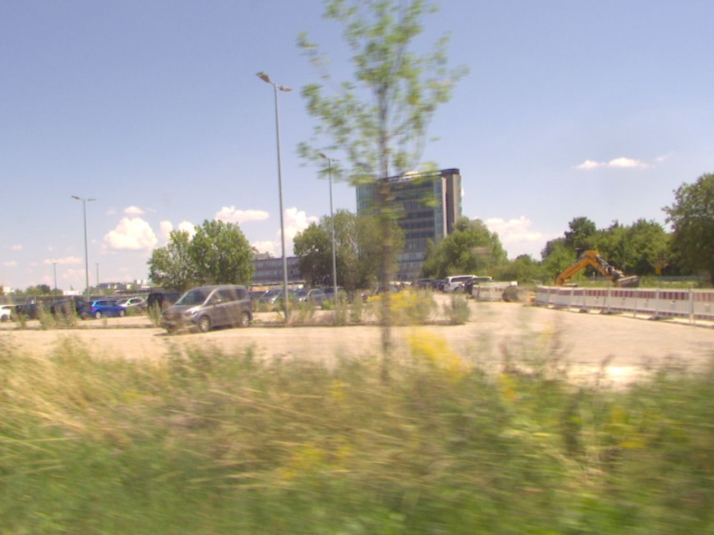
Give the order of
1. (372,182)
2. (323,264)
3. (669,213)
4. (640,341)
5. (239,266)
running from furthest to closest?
(239,266) > (323,264) > (669,213) > (640,341) > (372,182)

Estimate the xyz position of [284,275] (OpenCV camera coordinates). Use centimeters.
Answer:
(-318, 35, 2945)

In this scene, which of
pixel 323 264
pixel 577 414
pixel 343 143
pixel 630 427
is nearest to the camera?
pixel 630 427

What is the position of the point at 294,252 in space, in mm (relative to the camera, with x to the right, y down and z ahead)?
(-6159, -1328, 66106)

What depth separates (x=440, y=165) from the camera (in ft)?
19.9

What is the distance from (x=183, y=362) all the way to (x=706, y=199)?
141 ft

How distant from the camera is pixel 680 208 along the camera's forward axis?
43895mm

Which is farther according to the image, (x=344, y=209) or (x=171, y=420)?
(x=344, y=209)

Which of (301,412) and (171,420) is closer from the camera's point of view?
(301,412)

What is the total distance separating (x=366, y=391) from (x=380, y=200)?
1703 mm

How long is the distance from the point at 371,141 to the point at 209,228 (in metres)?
67.5

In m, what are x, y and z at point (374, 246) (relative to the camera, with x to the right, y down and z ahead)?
(1.60, -1.97, 68.34)

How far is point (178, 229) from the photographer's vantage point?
249ft

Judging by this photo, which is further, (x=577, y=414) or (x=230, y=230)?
(x=230, y=230)

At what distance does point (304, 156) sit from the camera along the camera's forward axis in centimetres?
592

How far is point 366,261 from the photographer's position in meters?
68.2

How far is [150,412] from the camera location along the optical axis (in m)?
6.22

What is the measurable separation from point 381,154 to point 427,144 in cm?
63

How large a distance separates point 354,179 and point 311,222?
6179cm

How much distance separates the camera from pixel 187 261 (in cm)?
7331

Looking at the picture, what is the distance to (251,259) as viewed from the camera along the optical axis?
74773mm

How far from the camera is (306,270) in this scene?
6535 cm

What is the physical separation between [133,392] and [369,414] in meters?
3.19
